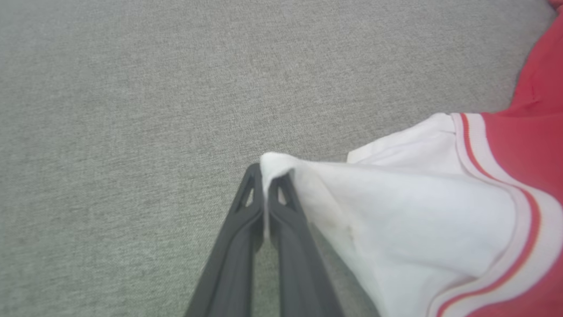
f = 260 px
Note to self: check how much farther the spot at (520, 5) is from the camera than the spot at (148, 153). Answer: 7.7 centimetres
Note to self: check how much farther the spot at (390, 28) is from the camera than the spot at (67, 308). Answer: 9.0 centimetres
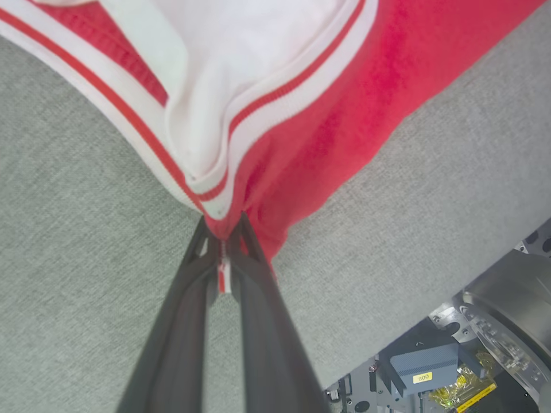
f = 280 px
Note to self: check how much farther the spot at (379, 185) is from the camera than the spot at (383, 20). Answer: 3.0 centimetres
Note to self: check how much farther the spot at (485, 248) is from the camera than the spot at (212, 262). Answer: 9.9 centimetres
